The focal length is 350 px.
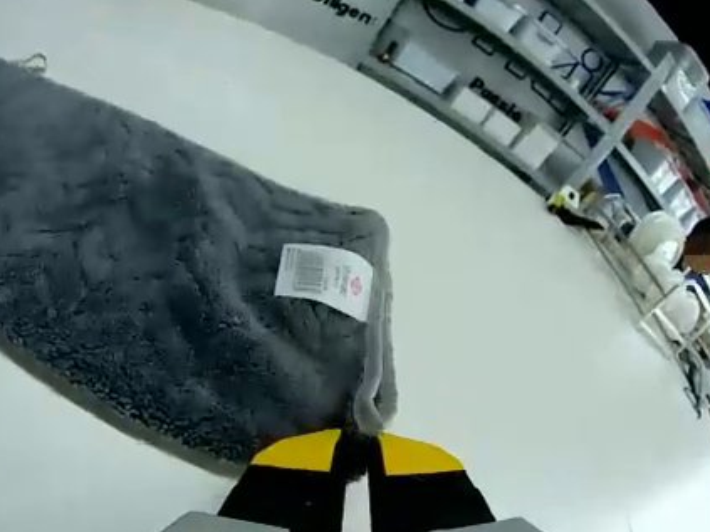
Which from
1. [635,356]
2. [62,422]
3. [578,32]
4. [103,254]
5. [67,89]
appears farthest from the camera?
[578,32]

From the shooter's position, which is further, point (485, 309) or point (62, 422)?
point (485, 309)

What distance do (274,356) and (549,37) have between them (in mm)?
2381

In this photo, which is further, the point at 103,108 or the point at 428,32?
the point at 428,32

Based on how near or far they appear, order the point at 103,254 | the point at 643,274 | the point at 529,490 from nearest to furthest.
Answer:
the point at 103,254, the point at 529,490, the point at 643,274

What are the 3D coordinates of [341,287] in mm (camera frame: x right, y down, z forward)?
(-6, 10, 160)

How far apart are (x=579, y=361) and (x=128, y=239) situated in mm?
385

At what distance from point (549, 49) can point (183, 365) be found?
94.40 inches

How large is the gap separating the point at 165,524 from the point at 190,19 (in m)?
0.77

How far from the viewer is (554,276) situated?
442 millimetres

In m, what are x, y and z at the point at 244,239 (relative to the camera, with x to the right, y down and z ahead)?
(-0.053, -0.013, 0.164)

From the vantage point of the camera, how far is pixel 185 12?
21.96 inches

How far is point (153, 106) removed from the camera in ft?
0.75

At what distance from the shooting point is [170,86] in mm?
268

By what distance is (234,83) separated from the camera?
0.35 metres

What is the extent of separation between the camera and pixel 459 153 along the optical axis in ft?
2.16

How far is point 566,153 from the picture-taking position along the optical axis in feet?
6.80

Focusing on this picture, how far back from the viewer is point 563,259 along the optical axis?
537 mm

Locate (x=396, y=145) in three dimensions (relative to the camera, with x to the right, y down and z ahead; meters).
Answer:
(0.057, -0.163, 0.459)

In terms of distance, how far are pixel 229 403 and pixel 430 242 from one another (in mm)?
227

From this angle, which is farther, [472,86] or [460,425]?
[472,86]

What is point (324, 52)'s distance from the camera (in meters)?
2.20

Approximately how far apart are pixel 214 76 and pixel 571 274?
587 mm
